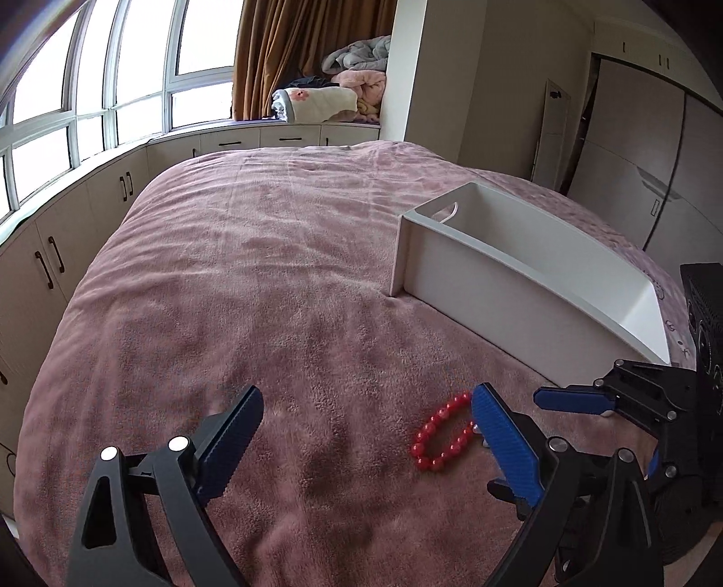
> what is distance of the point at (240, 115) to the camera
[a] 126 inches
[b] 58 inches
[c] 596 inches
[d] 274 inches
b
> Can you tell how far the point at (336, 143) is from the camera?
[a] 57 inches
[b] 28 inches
a
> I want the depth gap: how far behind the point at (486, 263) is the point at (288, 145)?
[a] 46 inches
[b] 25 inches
a
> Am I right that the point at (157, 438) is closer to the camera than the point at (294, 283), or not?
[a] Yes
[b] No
a
